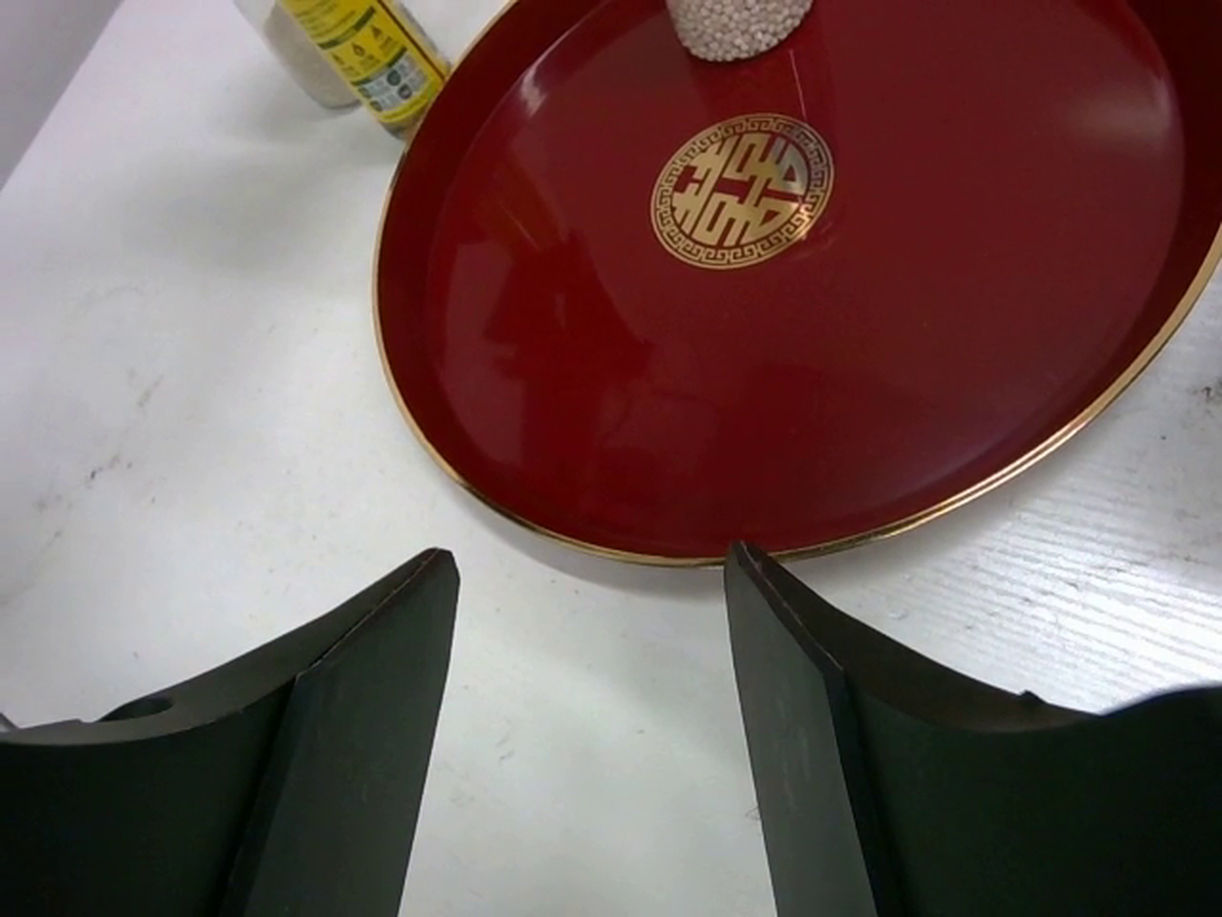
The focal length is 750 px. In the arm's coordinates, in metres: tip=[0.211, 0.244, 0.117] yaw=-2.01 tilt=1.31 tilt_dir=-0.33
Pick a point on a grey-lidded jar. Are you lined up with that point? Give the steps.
Grey-lidded jar: at (718, 29)
Where the gripper would land if lowered straight down: (722, 645)
Error right in the image ≈ 0.024 m
Error up in the image ≈ 0.232 m
Image right, in the arm's axes = (cos(yaw), sin(yaw)) = (cos(-2.01), sin(-2.01)) = (-0.425, -0.905)
Image up, in the arm's axes = (-sin(yaw), cos(yaw)) = (0.905, -0.425)
Move = error right × image right + error up × image up = 0.024 × (-0.425, -0.905) + 0.232 × (0.905, -0.425) = (0.200, -0.120) m
Goal = tip + move = (0.211, 0.244) + (0.200, -0.120) = (0.411, 0.124) m
Distance to move = √(0.200² + (-0.120)²) = 0.233 m
Lined up (within 0.02 m)? 0.233 ≥ 0.02, so no
